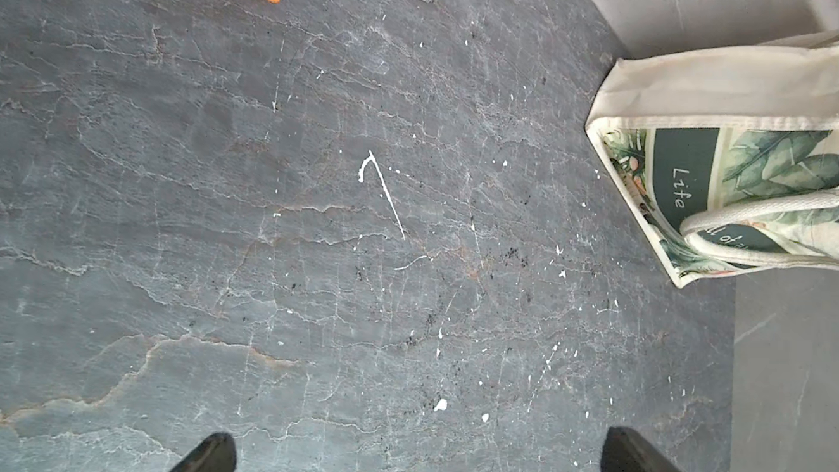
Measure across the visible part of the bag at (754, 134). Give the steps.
Real size ≈ 22.3 cm
Edge pixels: (740, 47), (776, 267)
Apparent size = √((776 - 740)² + (267 - 47)²) = 223 px
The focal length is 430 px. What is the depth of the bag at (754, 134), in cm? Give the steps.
Distance from the camera = focal length · real size / apparent size = 430 · 22.3 / 223 = 43.0 cm
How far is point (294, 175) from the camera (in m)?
0.283
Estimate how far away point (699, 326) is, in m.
0.627
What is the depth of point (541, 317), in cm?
41.7
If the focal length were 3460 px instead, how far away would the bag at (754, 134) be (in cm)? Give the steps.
Distance from the camera = focal length · real size / apparent size = 3460 · 22.3 / 223 = 346.0 cm
